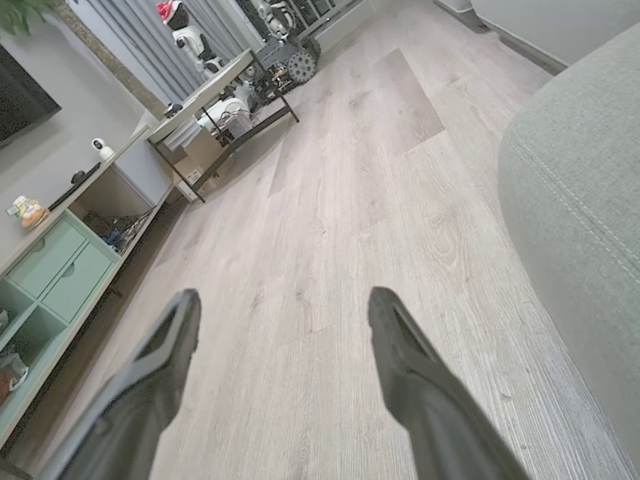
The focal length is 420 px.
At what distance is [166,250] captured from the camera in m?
2.162

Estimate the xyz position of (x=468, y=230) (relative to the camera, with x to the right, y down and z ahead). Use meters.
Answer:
(0.308, -0.019, 0.913)

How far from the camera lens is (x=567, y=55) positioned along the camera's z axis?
85.4cm

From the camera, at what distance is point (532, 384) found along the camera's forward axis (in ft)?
2.003

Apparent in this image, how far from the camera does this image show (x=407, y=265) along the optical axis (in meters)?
0.942

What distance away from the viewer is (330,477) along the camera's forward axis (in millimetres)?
678

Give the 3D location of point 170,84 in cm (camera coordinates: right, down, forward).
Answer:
(-127.1, -131.8, 347.6)

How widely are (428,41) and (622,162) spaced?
193.9 cm

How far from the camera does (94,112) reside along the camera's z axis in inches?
104.03

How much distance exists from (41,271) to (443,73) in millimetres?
1717

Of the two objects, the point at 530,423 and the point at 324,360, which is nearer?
the point at 530,423

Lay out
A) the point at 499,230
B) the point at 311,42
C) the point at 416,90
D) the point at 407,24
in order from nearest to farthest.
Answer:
the point at 499,230
the point at 416,90
the point at 407,24
the point at 311,42

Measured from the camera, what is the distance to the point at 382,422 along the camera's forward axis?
0.699 metres

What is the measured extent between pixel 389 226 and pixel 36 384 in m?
1.262

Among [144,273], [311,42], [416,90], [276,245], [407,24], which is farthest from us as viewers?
[311,42]

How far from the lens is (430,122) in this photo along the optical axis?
138.7 centimetres

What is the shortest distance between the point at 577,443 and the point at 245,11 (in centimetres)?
382.5

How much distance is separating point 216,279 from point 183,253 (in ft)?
1.746

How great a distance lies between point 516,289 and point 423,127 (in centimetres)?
79.9

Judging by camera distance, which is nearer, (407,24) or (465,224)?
(465,224)

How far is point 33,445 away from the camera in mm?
1426

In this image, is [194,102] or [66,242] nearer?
[66,242]

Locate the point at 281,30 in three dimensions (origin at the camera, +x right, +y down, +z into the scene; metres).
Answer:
(-0.284, -1.534, 3.051)
